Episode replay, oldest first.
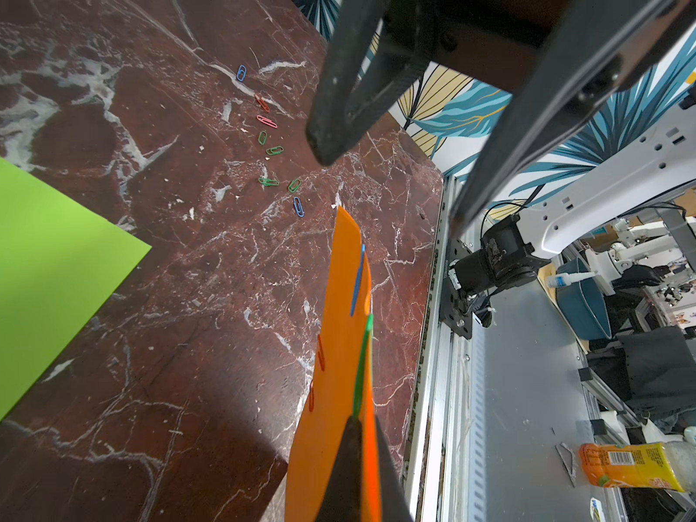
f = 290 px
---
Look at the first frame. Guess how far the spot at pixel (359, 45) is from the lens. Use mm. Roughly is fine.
80
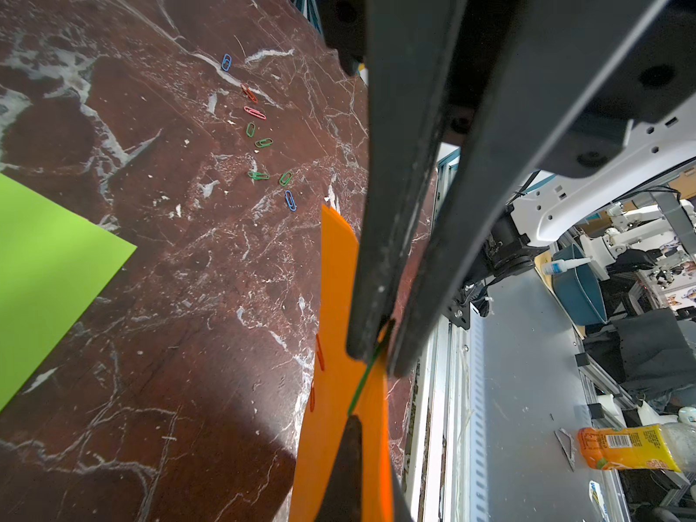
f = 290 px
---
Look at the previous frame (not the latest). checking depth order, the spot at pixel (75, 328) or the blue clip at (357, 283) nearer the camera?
blue clip at (357, 283)
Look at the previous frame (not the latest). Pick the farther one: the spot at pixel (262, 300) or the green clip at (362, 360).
spot at pixel (262, 300)
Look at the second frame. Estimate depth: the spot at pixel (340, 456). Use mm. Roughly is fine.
75
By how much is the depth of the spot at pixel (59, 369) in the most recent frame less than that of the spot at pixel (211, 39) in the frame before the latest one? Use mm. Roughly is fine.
203
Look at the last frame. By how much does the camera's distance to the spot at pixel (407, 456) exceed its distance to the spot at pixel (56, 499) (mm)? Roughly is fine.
147
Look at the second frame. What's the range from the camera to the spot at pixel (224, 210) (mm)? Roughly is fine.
298
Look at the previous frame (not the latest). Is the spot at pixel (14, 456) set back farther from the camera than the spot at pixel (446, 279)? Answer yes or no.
no
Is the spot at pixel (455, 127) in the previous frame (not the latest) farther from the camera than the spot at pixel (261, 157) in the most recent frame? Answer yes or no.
yes
